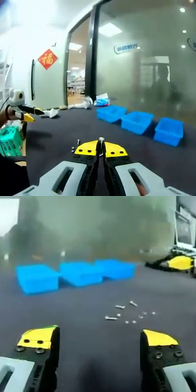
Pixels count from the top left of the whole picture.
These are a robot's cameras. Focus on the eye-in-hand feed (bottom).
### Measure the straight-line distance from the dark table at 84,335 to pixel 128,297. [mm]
239 mm

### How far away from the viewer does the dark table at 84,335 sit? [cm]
28.4 cm

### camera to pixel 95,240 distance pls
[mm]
770 mm

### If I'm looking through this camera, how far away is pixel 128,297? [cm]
47.3 cm

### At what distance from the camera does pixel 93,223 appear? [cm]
73.1 cm

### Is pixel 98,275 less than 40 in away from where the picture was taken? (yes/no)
yes

